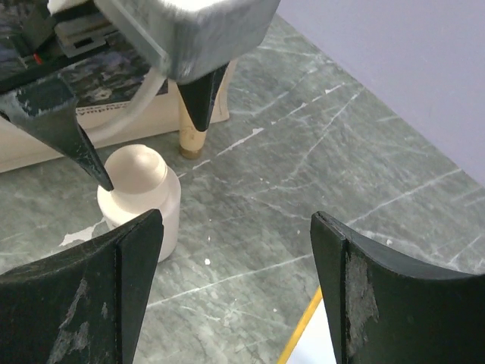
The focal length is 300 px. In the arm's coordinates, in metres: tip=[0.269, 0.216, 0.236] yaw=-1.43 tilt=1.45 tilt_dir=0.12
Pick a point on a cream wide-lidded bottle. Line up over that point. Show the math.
Cream wide-lidded bottle: pixel (147, 185)
Where the gripper would land: (202, 299)
Gap right in the image ≈ -0.060 m
Gap up in the image ≈ 0.053 m
Image right, in the arm's axes = (cos(yaw), sin(yaw)) = (cos(-1.43), sin(-1.43)) = (0.140, -0.990)
Image up, in the arm's axes = (-sin(yaw), cos(yaw)) = (0.990, 0.140)
Move = gap right · image right + gap up · image up = -0.060 · (0.140, -0.990) + 0.053 · (0.990, 0.140) = (0.044, 0.067) m
New position = tip + move = (0.269, 0.216) + (0.044, 0.067) = (0.313, 0.283) m
Distance to move = √(0.044² + 0.067²) = 0.080 m
Lined up before the move (within 0.02 m)? 0.080 ≥ 0.02, so no
